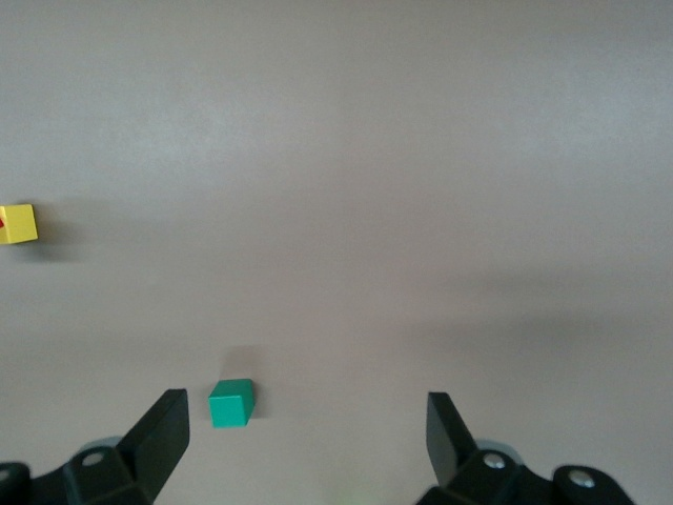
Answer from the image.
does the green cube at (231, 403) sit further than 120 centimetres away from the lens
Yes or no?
No.
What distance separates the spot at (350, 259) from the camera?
It's roughly 57.5 centimetres from the lens.
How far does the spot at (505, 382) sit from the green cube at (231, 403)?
I'd say 40.0 centimetres.
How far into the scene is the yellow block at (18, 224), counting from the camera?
It's roughly 54.7 centimetres from the lens.
